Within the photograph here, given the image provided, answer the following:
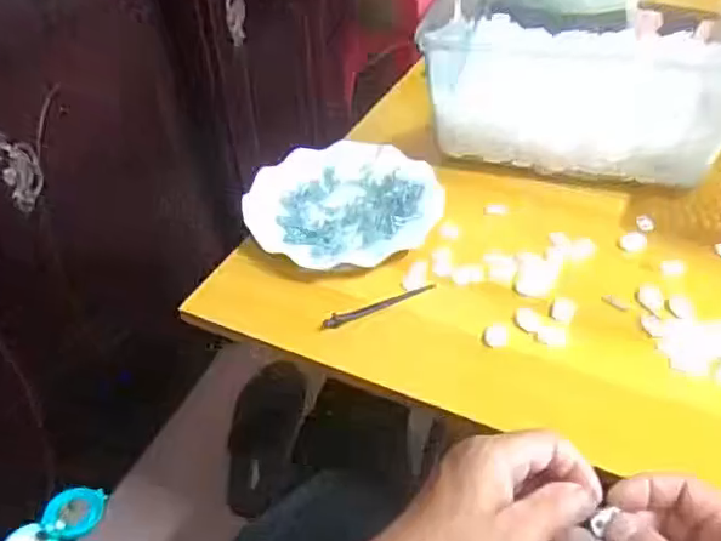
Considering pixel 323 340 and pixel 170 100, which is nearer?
pixel 323 340

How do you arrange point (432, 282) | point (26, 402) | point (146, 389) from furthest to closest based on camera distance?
point (146, 389)
point (26, 402)
point (432, 282)

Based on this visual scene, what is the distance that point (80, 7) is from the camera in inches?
27.59

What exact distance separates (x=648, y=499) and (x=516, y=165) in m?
0.387

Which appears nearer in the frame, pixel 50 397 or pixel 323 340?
pixel 323 340

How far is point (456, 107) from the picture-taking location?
2.297 ft

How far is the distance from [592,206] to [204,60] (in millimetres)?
526

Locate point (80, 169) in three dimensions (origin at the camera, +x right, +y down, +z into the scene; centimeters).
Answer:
(-31.4, -11.4, 76.5)

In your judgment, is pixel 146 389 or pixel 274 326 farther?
pixel 146 389

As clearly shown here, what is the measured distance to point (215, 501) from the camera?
101.0 centimetres

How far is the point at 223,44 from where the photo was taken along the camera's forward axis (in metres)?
0.902

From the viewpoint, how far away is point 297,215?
652 mm

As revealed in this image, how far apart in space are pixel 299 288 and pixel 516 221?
217 mm

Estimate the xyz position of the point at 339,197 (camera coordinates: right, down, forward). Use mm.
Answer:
(-21, -73, 675)

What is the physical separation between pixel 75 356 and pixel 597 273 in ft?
1.987

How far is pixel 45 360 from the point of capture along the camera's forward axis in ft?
2.557

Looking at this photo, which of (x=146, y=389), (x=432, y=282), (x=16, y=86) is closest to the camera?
(x=432, y=282)

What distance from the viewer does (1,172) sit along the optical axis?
2.218ft

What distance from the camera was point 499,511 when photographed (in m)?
0.354

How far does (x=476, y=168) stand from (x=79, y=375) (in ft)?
1.757

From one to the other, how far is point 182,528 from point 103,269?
405 millimetres

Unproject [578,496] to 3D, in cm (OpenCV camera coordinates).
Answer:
(12.0, 12.5, 37.5)

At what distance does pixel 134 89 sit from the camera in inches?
31.42
